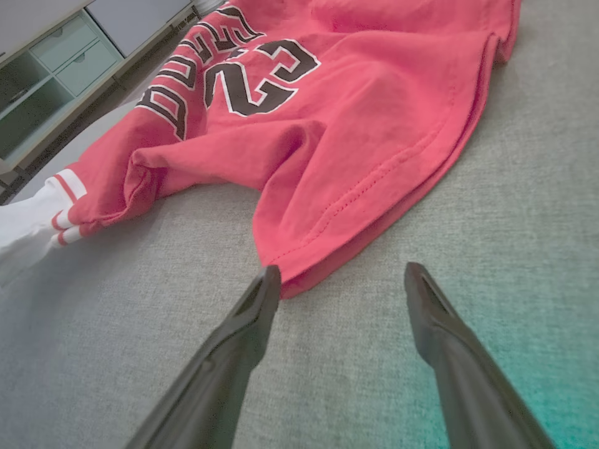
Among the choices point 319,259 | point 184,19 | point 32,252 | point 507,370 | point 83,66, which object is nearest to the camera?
point 507,370

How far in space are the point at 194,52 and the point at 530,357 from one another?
28.6 cm

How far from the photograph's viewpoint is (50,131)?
1.827 m

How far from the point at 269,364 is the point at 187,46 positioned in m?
0.246

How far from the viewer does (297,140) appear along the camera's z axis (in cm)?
15.1

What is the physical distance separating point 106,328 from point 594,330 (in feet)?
0.721

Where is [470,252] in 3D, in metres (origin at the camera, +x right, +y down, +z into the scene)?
(0.062, 0.010, 0.105)

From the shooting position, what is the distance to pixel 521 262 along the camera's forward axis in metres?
0.095

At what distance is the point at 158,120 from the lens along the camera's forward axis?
222mm

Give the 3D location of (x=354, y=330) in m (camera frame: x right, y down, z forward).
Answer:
(0.020, 0.039, 0.110)

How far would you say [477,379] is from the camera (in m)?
0.059

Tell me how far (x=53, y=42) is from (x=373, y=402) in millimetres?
2440

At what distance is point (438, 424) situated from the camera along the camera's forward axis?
0.082 meters

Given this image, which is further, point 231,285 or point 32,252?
point 32,252

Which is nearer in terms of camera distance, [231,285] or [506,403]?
[506,403]

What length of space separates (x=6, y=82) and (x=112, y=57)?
58.0 centimetres

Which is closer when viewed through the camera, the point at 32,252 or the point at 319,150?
the point at 319,150

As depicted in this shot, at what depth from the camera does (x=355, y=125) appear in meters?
0.140

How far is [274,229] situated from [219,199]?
0.061 metres

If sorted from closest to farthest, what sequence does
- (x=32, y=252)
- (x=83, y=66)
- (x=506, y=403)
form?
(x=506, y=403)
(x=32, y=252)
(x=83, y=66)

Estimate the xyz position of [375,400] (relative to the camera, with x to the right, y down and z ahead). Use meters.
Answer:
(0.025, 0.058, 0.094)

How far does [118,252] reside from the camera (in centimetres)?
21.4

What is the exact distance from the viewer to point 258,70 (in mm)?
241
